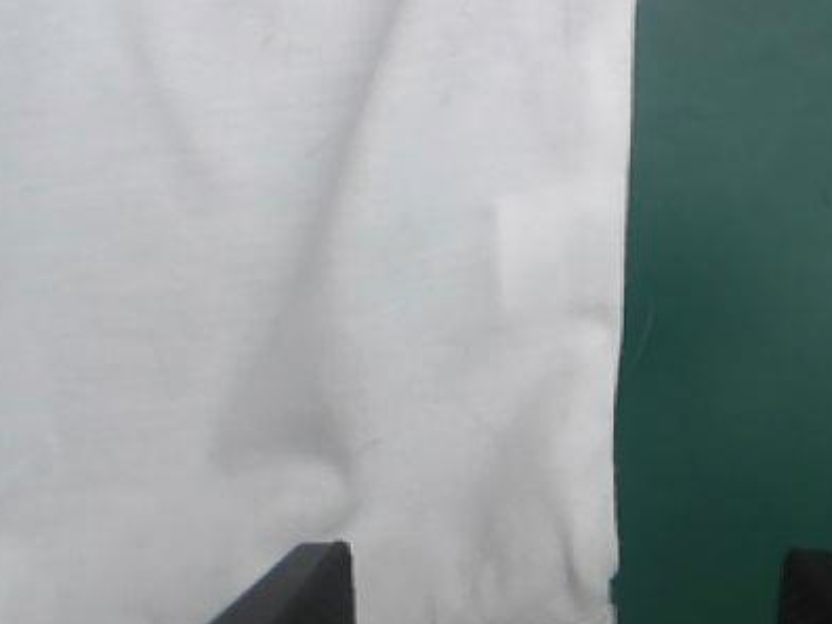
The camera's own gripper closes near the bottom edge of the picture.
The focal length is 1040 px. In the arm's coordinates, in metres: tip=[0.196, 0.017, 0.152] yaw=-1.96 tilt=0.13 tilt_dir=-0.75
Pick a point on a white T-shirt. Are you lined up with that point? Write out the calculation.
White T-shirt: at (255, 171)
Spot straight below the gripper: (542, 427)
Offset right in the image ~ -0.051 m
Offset up in the image ~ 0.046 m
Image right, in the arm's axes = (cos(yaw), sin(yaw)) = (cos(-1.96), sin(-1.96)) = (-0.379, -0.925)
Image up, in the arm's axes = (-sin(yaw), cos(yaw)) = (0.925, -0.379)
Move = offset right * image right + offset up * image up = -0.051 * (-0.379, -0.925) + 0.046 * (0.925, -0.379) = (0.062, 0.030) m
New position = tip + move = (0.196, 0.017) + (0.062, 0.030) = (0.258, 0.047) m
Distance to move = sqrt(0.062**2 + 0.030**2) = 0.069 m
Lined up (within 0.02 m)? 0.069 >= 0.02, so no
